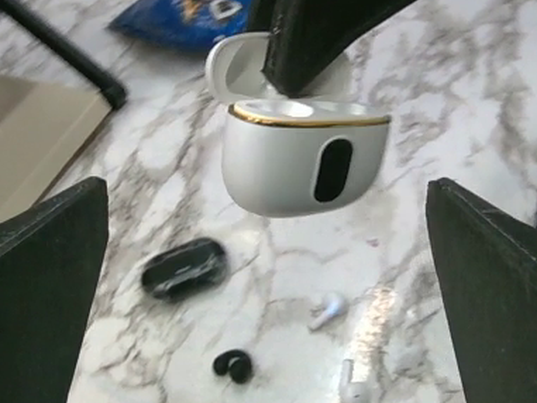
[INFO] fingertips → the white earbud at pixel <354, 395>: 0.25 m.
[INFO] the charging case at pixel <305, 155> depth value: 0.14 m.
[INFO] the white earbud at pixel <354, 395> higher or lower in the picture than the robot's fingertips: Lower.
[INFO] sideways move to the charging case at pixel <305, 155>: Right 0.01 m.
